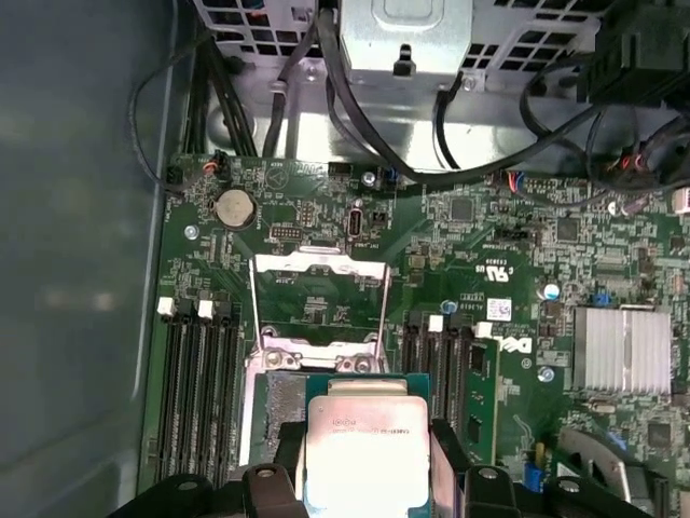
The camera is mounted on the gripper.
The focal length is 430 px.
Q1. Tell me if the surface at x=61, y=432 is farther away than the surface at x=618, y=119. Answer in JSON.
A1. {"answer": false}

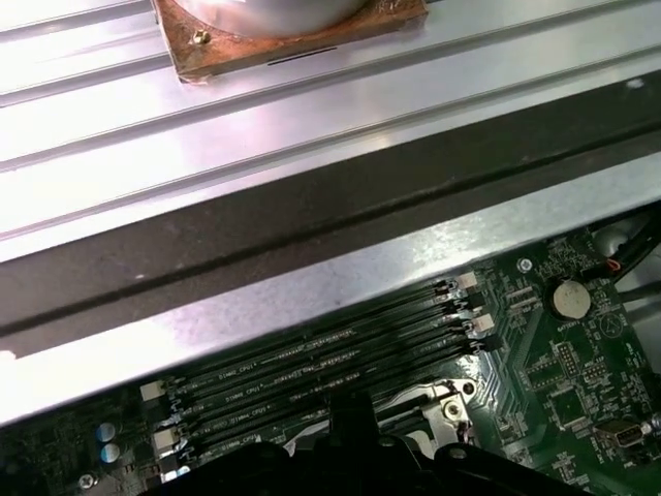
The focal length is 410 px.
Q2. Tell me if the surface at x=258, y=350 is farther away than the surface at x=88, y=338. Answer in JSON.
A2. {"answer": true}

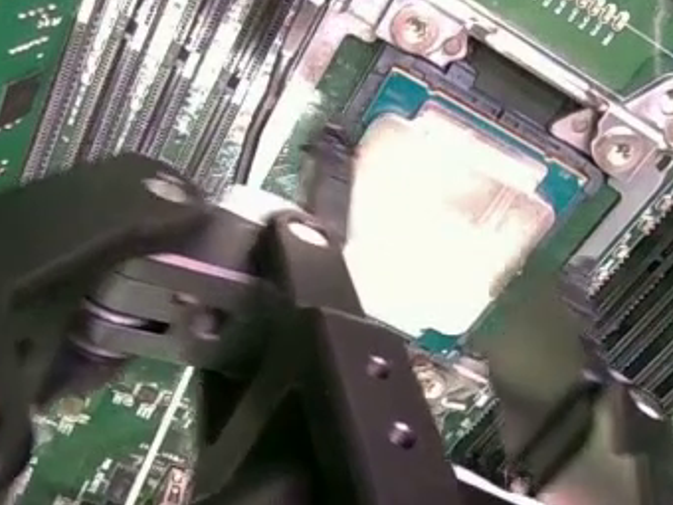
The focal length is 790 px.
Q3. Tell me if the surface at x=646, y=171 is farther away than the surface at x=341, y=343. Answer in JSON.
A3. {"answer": true}

